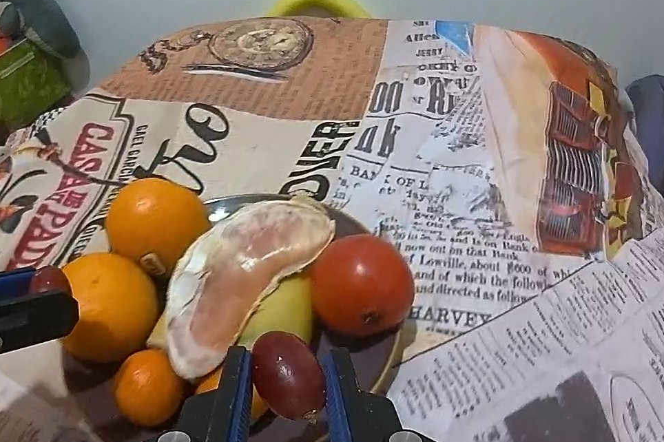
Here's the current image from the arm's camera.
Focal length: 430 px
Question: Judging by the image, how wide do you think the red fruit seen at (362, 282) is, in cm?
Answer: 5 centimetres.

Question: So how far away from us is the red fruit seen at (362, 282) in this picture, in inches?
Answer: 7 inches.

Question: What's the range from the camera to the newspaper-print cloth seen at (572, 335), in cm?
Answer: 20 centimetres.

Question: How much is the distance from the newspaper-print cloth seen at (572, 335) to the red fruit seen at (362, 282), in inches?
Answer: 5 inches.

